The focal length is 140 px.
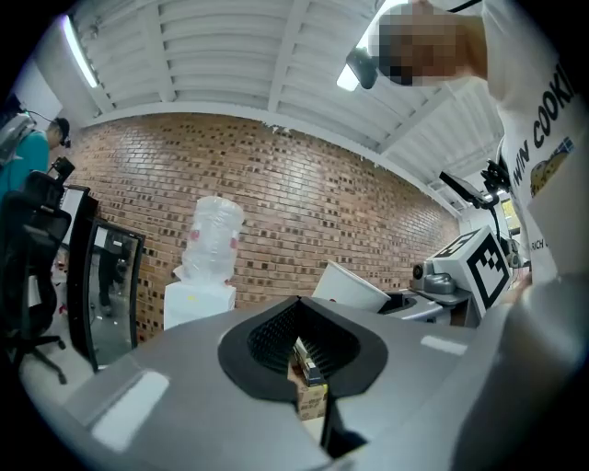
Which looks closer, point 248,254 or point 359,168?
point 248,254

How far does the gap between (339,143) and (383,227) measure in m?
1.138

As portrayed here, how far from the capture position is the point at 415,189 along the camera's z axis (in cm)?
187.8

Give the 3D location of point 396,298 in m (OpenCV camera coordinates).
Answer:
(0.118, 0.077, 0.134)

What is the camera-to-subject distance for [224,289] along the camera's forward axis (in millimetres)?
600

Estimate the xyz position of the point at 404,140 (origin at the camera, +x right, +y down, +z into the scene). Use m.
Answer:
(1.495, -1.291, 1.413)

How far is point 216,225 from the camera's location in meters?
0.594

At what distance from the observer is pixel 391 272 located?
4.336 ft

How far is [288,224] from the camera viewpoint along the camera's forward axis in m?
1.093

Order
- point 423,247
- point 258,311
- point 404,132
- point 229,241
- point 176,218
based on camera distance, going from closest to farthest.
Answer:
point 258,311 < point 229,241 < point 176,218 < point 404,132 < point 423,247

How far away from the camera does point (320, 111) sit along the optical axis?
1.429 meters

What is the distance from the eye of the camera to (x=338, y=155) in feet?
4.685

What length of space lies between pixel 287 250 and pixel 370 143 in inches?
78.94

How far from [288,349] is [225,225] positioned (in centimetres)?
64.2

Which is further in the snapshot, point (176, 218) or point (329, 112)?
point (329, 112)

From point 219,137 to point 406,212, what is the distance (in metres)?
2.402

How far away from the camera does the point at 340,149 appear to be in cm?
146.6
